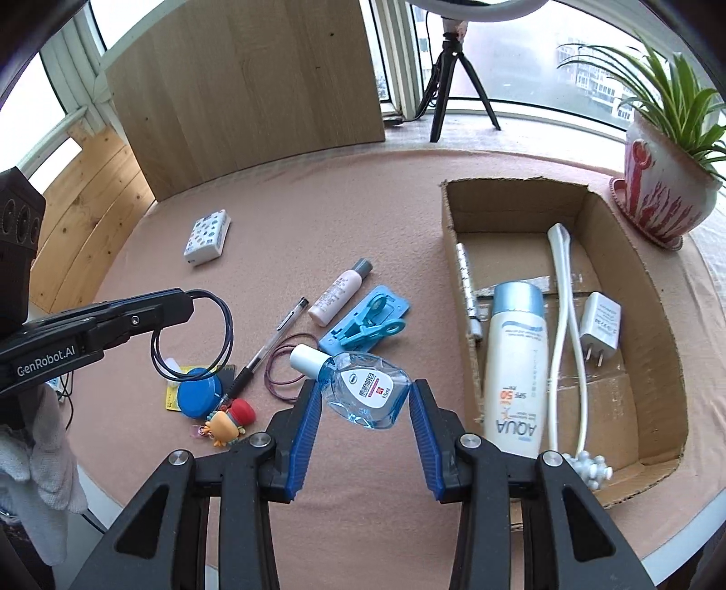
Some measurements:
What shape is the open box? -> Rectangular
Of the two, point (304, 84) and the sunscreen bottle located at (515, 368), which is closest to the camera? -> The sunscreen bottle located at (515, 368)
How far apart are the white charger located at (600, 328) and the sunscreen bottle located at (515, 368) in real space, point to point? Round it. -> 9 centimetres
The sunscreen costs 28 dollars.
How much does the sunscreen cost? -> 28 dollars
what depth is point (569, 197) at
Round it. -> 20 centimetres
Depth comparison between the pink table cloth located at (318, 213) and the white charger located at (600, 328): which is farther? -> The pink table cloth
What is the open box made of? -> Brown cardboard
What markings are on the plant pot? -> The pot has red streaks on a pale background.
